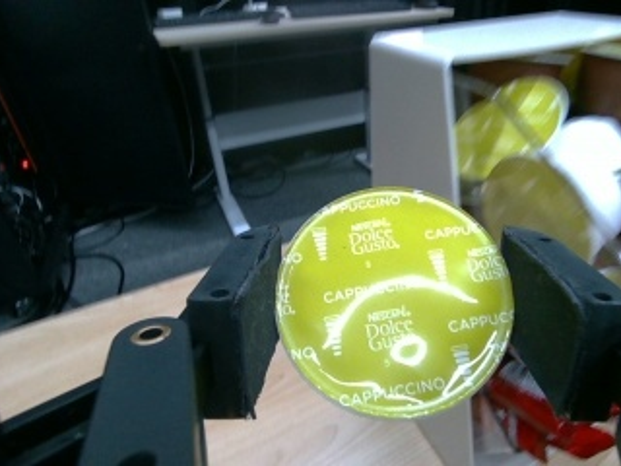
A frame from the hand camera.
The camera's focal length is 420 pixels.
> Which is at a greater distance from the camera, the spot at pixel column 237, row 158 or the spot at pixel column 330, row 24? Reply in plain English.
Of the spot at pixel column 237, row 158 and the spot at pixel column 330, row 24, the one with the larger depth is the spot at pixel column 237, row 158.
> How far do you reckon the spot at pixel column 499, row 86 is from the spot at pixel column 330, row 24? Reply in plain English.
Taking depth into account, the spot at pixel column 499, row 86 and the spot at pixel column 330, row 24 are 1.35 m apart.
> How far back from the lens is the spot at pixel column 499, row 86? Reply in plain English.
In camera coordinates, the spot at pixel column 499, row 86 has a depth of 0.19 m.
